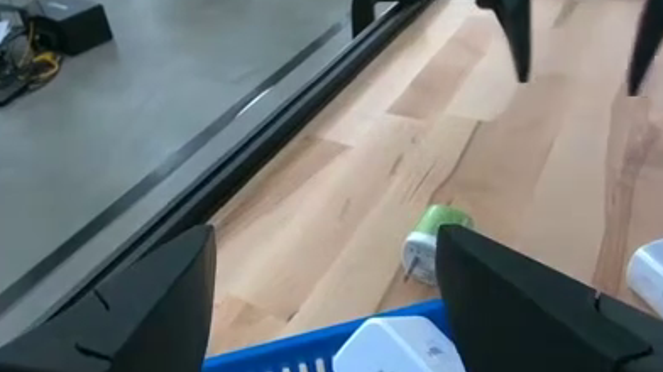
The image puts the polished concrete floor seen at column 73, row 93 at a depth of 243 cm.
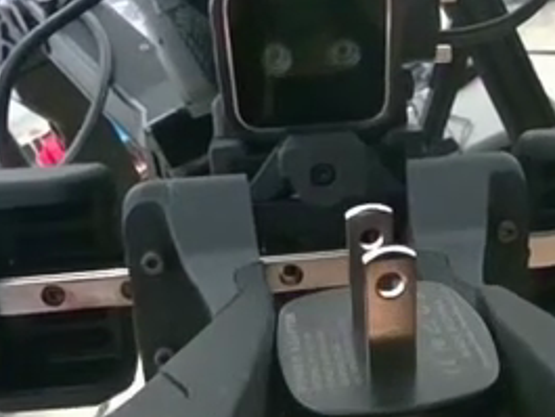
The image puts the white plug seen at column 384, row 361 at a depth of 9 cm.
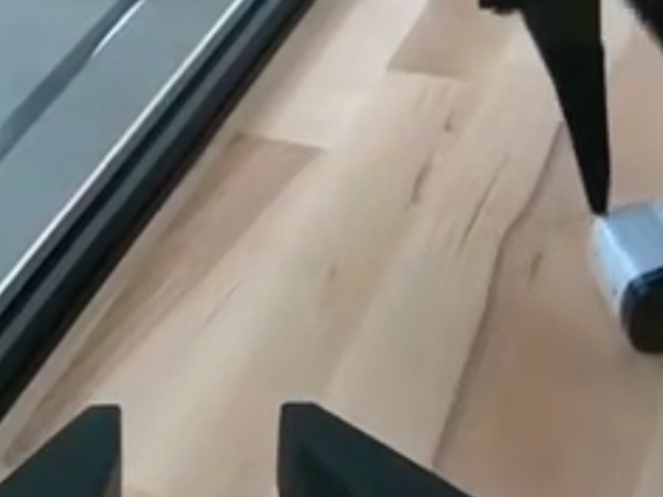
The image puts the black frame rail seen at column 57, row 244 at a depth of 32 cm.
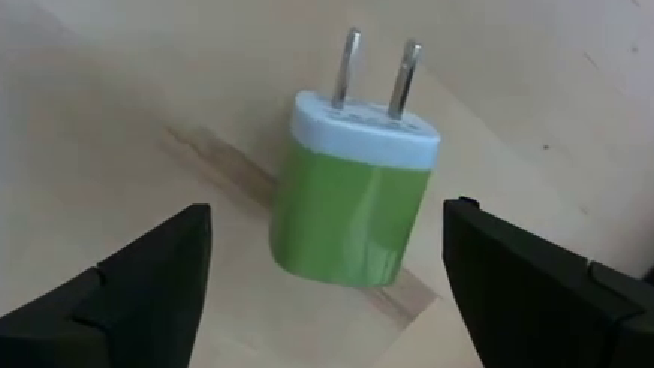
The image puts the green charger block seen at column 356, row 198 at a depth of 11 cm.
